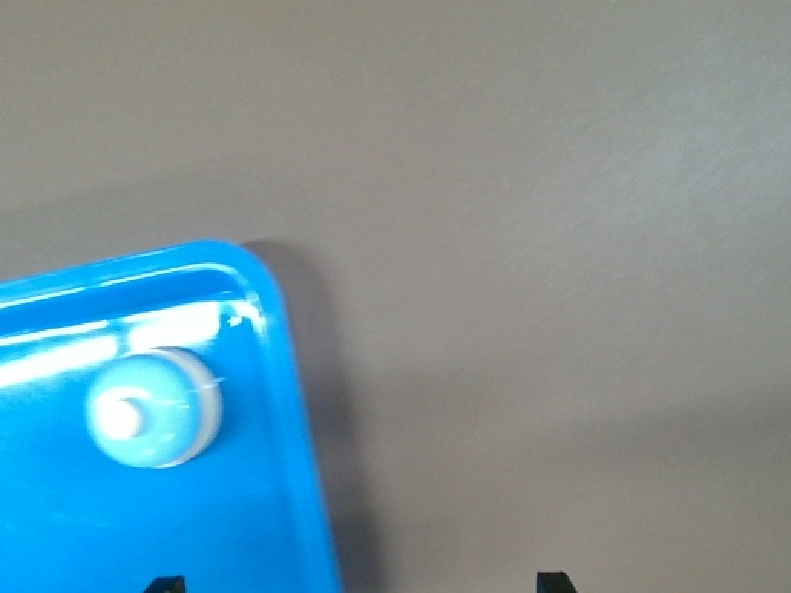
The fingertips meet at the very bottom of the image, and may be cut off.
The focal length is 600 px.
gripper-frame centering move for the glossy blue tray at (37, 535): left 0.199m, down 0.058m
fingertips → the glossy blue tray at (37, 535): 0.271m
